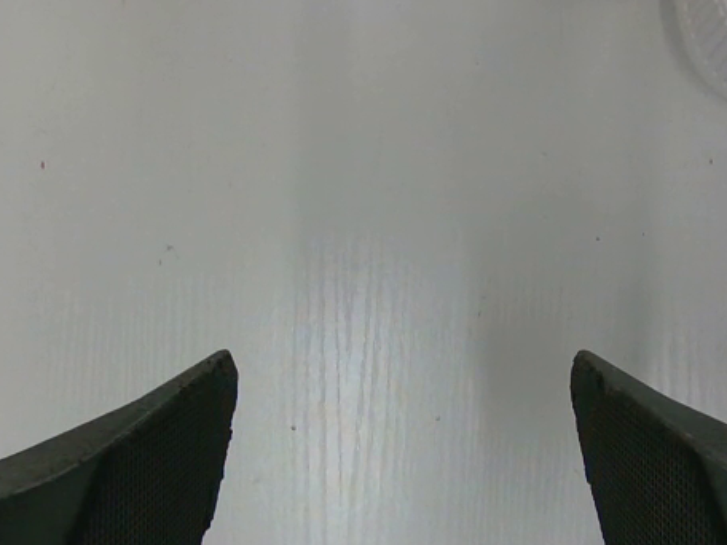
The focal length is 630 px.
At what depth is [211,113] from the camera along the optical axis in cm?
28.3

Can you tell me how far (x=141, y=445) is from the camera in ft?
0.33

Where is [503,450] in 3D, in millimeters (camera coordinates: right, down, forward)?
(53, 68, 233)

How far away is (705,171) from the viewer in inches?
8.51

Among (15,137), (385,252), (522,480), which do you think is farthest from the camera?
(15,137)

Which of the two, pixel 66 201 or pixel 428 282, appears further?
pixel 66 201

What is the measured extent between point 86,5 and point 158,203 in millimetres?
107

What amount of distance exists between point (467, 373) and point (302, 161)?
0.11 m

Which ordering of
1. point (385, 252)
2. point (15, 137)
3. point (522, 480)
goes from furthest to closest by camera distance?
point (15, 137) > point (385, 252) > point (522, 480)

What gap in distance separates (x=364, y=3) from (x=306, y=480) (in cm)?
20.0

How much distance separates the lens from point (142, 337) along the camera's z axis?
286 millimetres

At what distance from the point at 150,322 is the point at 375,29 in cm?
16.1

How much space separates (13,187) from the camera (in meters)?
0.32

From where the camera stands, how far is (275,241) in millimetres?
269

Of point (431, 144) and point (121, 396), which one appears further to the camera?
point (121, 396)

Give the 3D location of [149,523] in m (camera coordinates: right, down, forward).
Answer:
(-0.034, 0.040, 0.102)

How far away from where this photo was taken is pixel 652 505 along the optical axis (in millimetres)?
95

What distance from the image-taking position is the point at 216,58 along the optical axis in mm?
283

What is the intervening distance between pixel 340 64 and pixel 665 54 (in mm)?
128

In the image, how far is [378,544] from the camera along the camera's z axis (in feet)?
0.81

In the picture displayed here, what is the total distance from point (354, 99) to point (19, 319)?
0.19 metres

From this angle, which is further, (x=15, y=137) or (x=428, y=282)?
(x=15, y=137)

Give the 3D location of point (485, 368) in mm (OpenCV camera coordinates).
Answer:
(47, 37, 237)
